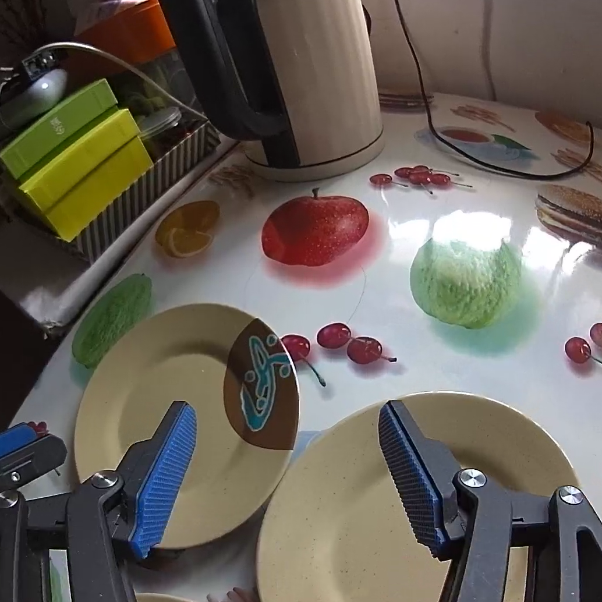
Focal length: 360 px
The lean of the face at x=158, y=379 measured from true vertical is 86°.
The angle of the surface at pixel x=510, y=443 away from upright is 73°.
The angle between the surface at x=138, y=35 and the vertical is 1°.
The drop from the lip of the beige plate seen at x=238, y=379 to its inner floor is 1.3 centimetres.
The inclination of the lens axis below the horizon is 50°.
